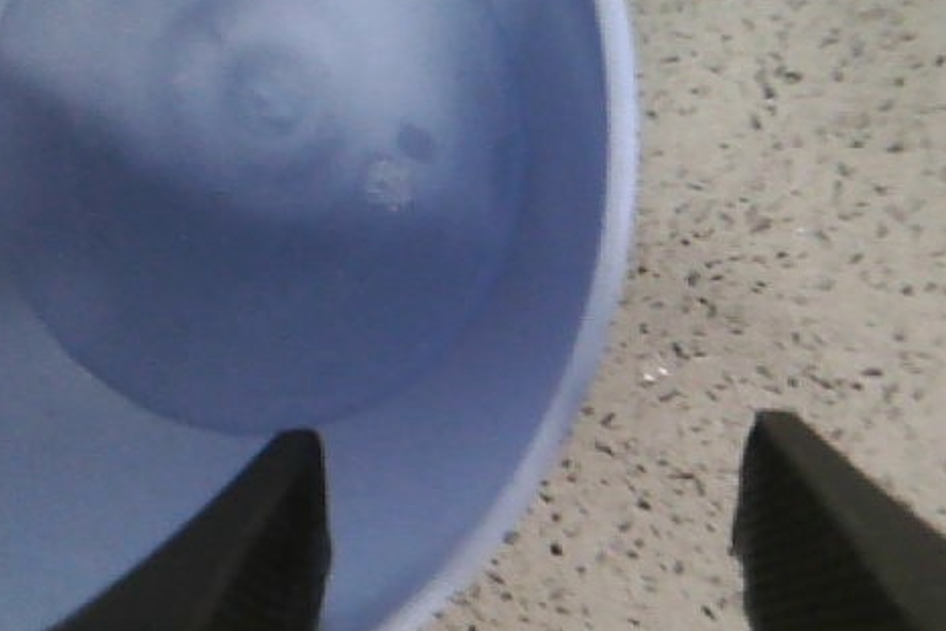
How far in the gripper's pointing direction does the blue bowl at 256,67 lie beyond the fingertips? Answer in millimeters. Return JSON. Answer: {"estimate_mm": 93}
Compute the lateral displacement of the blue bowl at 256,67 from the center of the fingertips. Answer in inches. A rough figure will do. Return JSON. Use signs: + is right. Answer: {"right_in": -2}
